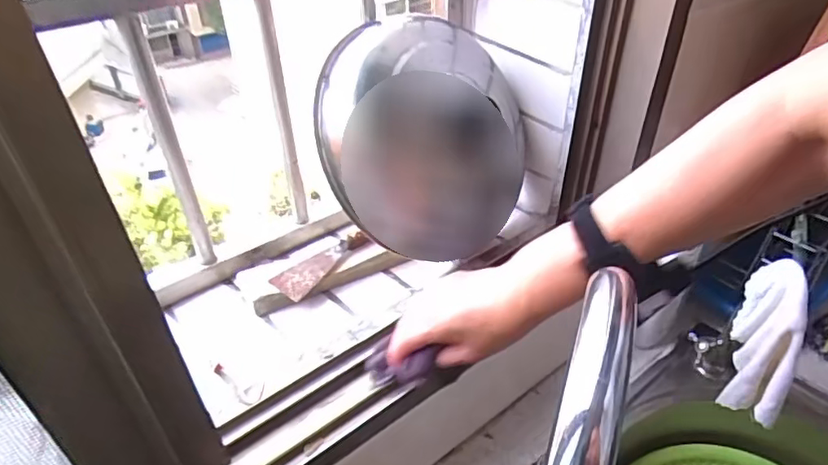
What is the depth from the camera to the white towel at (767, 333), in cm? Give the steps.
Edges: (793, 259), (753, 419)
Actual span across the line of sight ≈ 16.0 cm
Apparent span = sqrt((793 - 753)^2 + (419 - 259)^2) = 165 px
Focal length ≈ 580 px
Depth = focal length * actual span / apparent span = 580 * 16.0 / 165 = 56.2 cm
